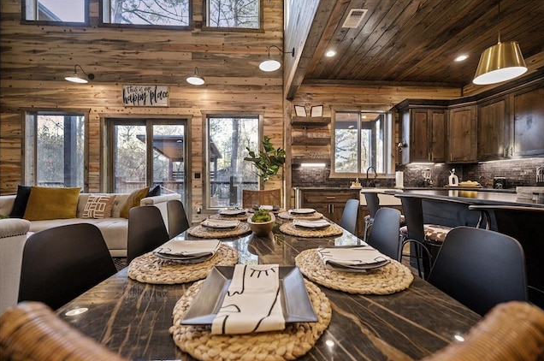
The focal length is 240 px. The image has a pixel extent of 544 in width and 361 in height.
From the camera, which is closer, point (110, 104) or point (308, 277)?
point (308, 277)

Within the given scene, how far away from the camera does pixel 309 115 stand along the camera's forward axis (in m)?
4.52

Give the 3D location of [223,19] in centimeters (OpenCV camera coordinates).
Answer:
(-91, -304, 447)

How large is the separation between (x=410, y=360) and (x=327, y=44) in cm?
301

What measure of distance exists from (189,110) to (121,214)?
2.24 m

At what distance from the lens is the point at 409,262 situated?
2813 millimetres

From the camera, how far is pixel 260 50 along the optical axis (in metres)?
4.46

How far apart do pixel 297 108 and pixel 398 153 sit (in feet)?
6.91

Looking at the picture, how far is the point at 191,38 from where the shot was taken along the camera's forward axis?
438 cm

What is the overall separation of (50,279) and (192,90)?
4.34m

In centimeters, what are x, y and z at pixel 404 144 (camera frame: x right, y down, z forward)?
(243, -65, 437)

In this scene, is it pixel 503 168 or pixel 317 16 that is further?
pixel 503 168

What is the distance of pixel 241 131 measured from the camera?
15.5ft

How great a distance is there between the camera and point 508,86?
3.58m

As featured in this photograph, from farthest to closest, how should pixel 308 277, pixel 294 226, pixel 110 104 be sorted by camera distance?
pixel 110 104
pixel 294 226
pixel 308 277

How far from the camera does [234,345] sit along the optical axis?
0.45m

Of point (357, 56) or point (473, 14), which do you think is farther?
point (357, 56)

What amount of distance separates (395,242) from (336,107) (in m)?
3.80

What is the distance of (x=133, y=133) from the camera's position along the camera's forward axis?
15.2 ft

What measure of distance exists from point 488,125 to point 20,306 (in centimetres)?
541

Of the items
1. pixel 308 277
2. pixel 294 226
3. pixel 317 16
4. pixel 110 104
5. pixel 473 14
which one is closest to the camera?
pixel 308 277

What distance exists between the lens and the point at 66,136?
14.8 ft

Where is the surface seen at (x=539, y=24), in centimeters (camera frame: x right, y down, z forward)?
(338, -198, 300)
